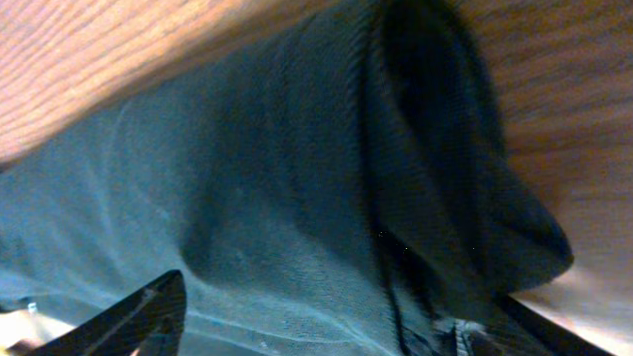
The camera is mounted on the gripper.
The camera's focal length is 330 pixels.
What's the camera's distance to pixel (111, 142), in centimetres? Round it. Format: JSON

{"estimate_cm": 13}

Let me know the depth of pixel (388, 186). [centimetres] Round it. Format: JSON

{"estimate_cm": 7}

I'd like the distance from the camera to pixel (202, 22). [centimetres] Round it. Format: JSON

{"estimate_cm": 10}

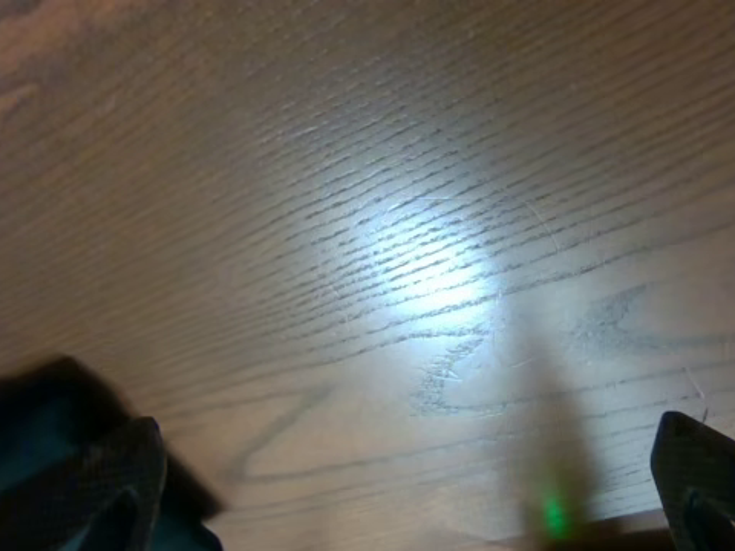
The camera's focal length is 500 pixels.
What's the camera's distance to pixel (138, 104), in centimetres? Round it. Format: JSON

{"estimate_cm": 20}

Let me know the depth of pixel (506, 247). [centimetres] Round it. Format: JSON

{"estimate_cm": 21}

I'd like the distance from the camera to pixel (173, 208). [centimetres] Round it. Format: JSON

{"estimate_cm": 22}

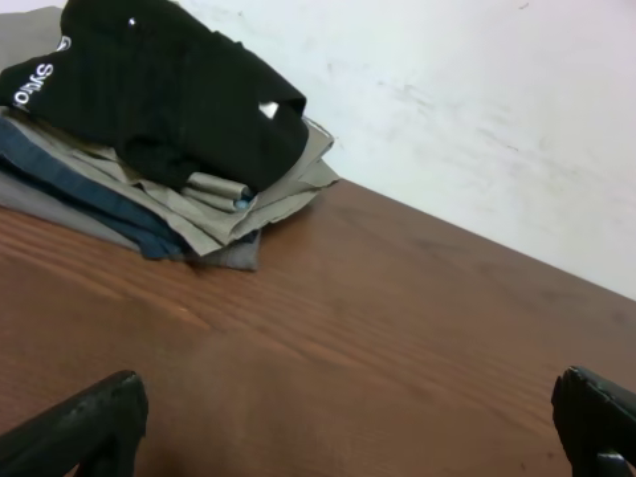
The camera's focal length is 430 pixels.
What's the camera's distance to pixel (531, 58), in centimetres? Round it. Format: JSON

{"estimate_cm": 50}

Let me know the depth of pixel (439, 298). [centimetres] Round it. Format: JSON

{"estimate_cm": 45}

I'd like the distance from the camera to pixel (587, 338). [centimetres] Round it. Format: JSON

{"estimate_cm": 51}

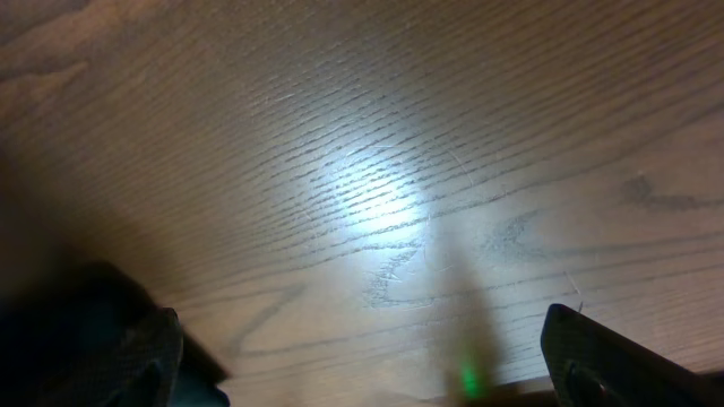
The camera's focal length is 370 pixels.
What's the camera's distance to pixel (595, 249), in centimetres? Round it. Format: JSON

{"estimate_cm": 23}

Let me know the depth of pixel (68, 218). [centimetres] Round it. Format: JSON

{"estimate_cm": 25}

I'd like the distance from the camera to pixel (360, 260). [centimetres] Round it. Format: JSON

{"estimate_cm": 25}

